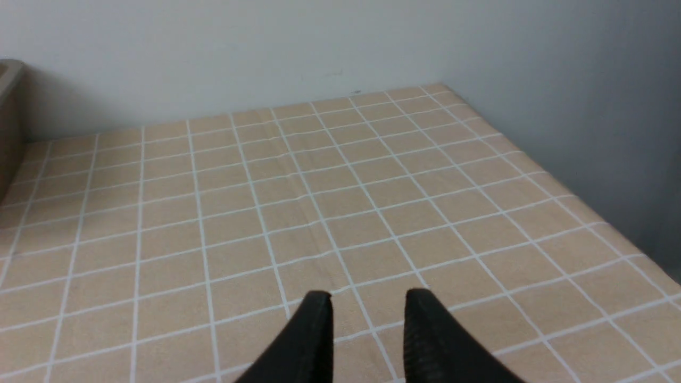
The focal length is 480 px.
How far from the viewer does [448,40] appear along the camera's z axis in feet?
1.97

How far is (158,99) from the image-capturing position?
0.55 metres

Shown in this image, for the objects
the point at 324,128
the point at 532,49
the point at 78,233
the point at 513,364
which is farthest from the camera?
the point at 532,49

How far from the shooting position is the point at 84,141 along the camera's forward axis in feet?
1.72

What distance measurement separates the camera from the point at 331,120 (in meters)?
0.55

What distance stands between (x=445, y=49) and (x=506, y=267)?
351 millimetres

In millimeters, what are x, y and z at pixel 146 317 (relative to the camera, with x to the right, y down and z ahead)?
(-134, 77, 318)

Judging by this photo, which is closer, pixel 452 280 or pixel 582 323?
pixel 582 323

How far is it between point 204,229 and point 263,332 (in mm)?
123

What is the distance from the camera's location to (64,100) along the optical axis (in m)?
0.52

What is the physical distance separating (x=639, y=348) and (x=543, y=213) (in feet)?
0.44

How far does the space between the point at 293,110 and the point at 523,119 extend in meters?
0.34

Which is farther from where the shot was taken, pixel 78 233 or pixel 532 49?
pixel 532 49

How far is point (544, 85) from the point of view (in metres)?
0.67

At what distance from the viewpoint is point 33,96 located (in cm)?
50.8

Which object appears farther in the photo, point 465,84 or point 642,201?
point 642,201

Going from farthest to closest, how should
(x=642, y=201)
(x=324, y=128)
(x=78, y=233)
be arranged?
(x=642, y=201) > (x=324, y=128) > (x=78, y=233)

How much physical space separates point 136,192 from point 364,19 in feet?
1.03

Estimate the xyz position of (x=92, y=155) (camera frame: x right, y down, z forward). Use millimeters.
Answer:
(-266, -46, 498)

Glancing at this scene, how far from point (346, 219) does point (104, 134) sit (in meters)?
0.32

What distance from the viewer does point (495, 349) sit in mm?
292

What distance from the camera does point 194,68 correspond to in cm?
53.8

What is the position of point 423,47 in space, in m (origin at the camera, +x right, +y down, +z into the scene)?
(0.089, -0.189, 0.598)
